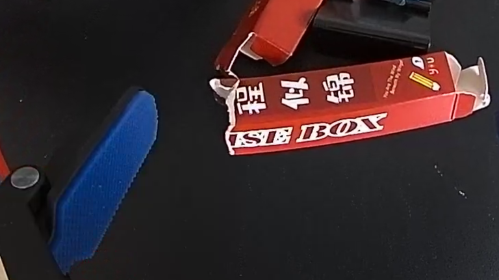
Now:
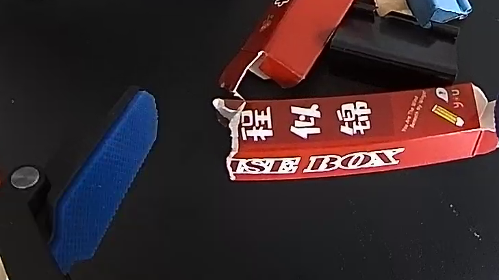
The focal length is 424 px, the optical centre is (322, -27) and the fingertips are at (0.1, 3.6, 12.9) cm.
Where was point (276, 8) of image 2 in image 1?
out of view
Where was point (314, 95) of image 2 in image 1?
[301, 69]
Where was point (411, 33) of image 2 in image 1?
[387, 10]
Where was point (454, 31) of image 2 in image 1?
[427, 6]
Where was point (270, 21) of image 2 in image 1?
[258, 6]
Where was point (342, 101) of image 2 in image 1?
[326, 73]
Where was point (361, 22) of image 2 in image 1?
[341, 3]
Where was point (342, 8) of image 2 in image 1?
out of view
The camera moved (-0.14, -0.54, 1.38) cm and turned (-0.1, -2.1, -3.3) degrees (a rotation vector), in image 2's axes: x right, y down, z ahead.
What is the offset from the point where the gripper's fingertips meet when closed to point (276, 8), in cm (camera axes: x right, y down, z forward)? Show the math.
In image 1: out of view, so can't triangulate
Depth by eye ≈ 14.0 cm
Right of the camera = (x - centre x) × depth / focal length = (276 - 322) × 14.0 / 424 = -1.5 cm
Down from the camera = (y - centre y) × depth / focal length = (8 - (-27)) × 14.0 / 424 = 1.2 cm
Offset = (right, down, depth) - fingertips = (-1.5, 1.2, 14.0) - (0.1, 3.6, 12.9) = (-1.6, -2.4, 1.1) cm
Between the fingers? no
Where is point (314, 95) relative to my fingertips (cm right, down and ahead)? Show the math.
In image 1: (301, 69)
Lens distortion: small
With the camera's turn undone = (301, 69) rotated by (0.1, 2.1, 3.3) degrees = (311, 67)
Shift in y = 67 - 95 = -28 px
Pixels from centre = 67 - (-27) = 94 px
Depth = (focal length × move down - pixels from centre × move ahead) / shift = (424 × (-0.54) - 94 × 1.38) / (-28) = (-228.96 - 129.72) / (-28) = -358.68 / (-28) = 12.8 cm
Right of the camera = (x - centre x) × depth / focal length = (314 - 322) × 12.8 / 424 = -0.2 cm
Down from the camera = (y - centre y) × depth / focal length = (95 - (-27)) × 12.8 / 424 = 3.7 cm
Offset = (right, down, depth) - fingertips = (-0.2, 3.7, 12.8) - (0.1, 3.6, 12.9) = (-0.3, 0.1, -0.1) cm
Between the fingers? yes
